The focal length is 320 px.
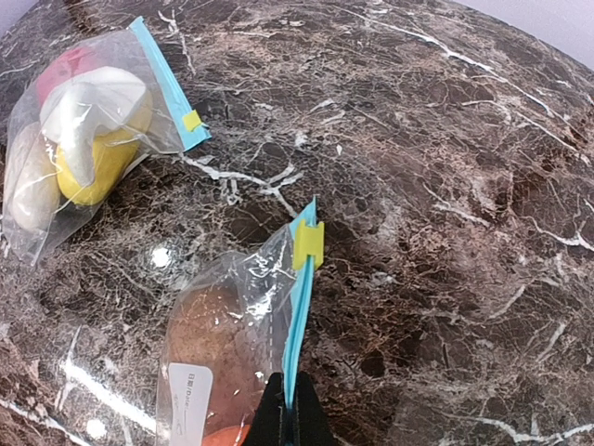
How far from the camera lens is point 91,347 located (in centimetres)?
18.5

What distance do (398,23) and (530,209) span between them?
0.246 m

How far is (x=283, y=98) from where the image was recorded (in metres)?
0.257

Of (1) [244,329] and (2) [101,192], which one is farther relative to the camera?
(2) [101,192]

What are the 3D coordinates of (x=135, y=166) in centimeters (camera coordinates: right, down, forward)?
(-12.5, -4.7, 23.8)

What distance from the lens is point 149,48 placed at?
23.1cm

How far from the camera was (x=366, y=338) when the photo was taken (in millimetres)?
184

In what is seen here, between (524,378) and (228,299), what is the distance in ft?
0.690

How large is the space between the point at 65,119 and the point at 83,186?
44mm

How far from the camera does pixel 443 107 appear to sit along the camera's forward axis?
0.250 meters

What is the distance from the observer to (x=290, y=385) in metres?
0.080

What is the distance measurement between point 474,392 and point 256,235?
0.603 feet

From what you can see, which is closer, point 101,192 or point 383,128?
point 101,192

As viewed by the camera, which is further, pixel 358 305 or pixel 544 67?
pixel 544 67

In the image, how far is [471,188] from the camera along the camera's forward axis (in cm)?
21.9

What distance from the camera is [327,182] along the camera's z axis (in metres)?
0.225

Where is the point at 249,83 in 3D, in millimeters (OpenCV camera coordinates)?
(-35, -126, 266)

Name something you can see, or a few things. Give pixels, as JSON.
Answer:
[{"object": "yellow slider", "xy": [308, 244]}]
